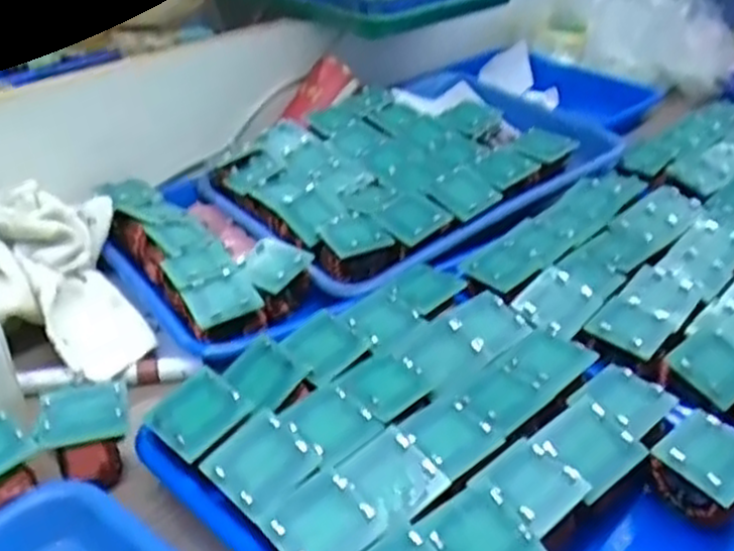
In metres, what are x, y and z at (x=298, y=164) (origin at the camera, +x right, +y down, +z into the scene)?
(-0.063, -0.102, 0.722)

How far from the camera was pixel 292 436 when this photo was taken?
40.9cm

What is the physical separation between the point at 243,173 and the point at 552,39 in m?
0.707

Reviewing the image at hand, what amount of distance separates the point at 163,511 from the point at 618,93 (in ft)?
3.297

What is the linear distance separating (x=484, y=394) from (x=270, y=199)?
293 millimetres

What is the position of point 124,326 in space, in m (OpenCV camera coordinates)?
(-0.170, 0.036, 0.546)

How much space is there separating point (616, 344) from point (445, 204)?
191mm

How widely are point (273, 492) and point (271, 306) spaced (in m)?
0.204

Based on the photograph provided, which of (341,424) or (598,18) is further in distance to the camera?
(598,18)

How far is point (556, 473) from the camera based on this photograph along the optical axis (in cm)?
40.2

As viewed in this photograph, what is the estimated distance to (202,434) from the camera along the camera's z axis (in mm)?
425

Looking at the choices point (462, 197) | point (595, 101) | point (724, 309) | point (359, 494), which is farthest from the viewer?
point (595, 101)

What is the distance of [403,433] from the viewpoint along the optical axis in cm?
41.2

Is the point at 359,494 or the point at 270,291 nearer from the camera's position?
the point at 359,494

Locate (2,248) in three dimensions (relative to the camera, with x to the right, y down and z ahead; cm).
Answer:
(-25.7, -1.9, 54.9)

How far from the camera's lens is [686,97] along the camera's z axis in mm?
1201

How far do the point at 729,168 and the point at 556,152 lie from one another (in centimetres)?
21.0

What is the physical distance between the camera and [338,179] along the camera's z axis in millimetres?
690

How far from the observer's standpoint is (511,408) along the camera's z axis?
17.43 inches

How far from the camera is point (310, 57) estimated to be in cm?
85.0

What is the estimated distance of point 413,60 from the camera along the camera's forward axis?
3.395ft

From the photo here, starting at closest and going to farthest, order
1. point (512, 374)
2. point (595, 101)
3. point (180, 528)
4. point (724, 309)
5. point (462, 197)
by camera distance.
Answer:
point (180, 528) → point (512, 374) → point (724, 309) → point (462, 197) → point (595, 101)

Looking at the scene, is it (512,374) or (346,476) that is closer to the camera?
(346,476)
